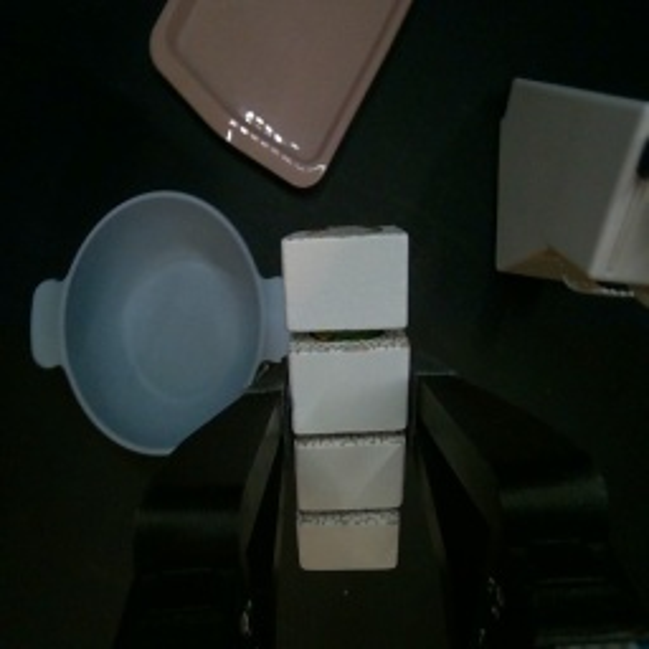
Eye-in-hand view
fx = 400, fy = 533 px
depth reading for the spot at (191, 551) ... 0.070 meters
camera-to-spot at (531, 150) distance ... 0.264 meters
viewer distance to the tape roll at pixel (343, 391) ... not in view
bowl position in the image ... (166, 323)
